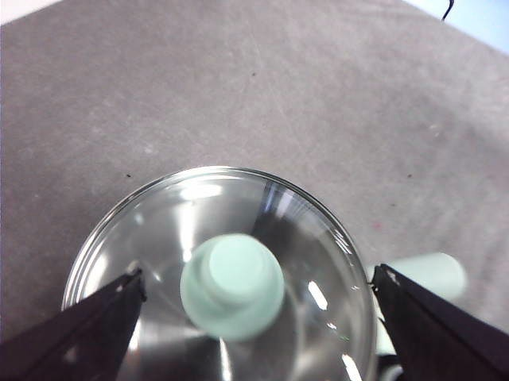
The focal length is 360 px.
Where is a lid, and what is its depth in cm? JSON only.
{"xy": [219, 274], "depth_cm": 15.4}
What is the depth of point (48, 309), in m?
0.30
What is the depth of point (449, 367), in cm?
8.1
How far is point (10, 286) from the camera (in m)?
0.31
